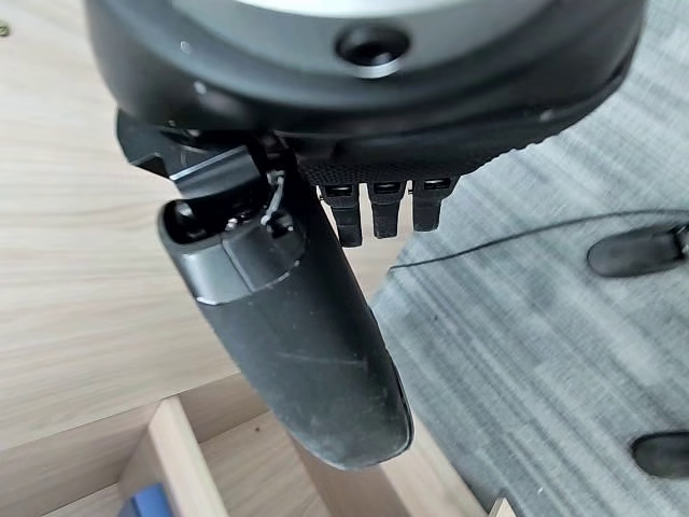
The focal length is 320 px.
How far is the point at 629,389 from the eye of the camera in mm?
517

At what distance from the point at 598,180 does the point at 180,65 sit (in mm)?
677

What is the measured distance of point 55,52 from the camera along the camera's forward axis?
0.179 metres

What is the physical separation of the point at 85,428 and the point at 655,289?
82.3 cm

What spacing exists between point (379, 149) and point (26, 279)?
12.42 inches

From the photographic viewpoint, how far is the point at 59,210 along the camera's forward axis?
0.234 meters

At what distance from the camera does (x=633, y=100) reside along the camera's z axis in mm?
509

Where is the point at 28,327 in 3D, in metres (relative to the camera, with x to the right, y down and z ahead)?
(-0.269, 0.050, 0.277)

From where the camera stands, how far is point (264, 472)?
0.674m

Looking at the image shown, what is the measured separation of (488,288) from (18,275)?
0.663 meters

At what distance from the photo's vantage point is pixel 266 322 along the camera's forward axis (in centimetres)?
6.1

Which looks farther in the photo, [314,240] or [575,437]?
[575,437]

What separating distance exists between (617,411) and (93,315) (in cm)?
73.8

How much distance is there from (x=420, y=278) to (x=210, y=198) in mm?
691

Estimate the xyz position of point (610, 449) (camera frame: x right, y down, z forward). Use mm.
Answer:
(438, 295, 529)

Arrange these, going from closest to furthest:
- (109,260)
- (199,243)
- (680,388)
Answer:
1. (199,243)
2. (109,260)
3. (680,388)

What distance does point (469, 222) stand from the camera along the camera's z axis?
2.161 feet

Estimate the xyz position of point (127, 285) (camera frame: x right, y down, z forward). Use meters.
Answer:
(-0.205, 0.016, 0.310)

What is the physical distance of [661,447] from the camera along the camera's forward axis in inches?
19.13

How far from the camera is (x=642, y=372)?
1.669ft

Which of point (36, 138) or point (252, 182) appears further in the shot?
point (36, 138)

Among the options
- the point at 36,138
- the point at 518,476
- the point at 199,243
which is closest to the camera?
the point at 199,243

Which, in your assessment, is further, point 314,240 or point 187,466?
point 187,466
